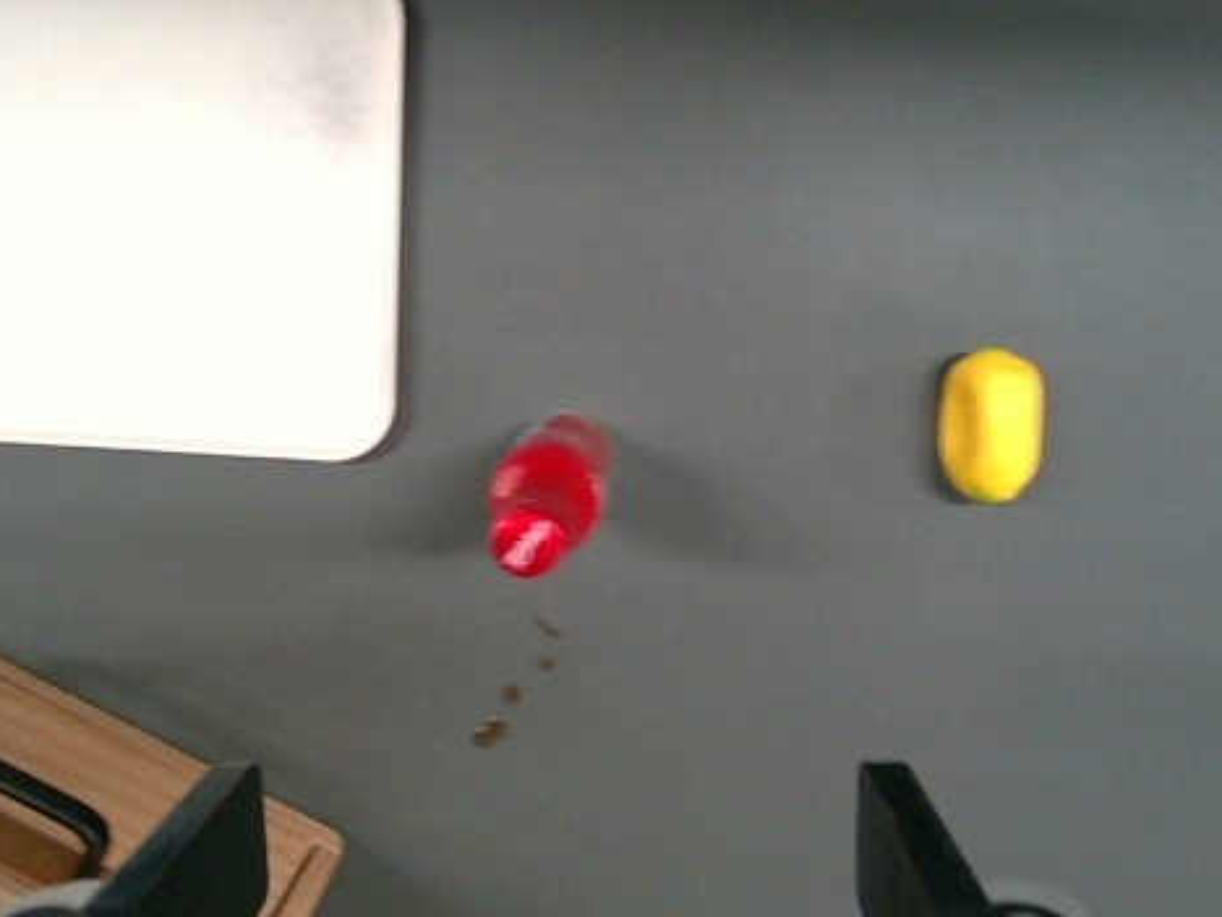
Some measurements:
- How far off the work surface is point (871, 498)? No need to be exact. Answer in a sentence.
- It's 0 cm up.
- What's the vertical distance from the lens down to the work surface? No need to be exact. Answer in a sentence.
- It's 56 cm up.
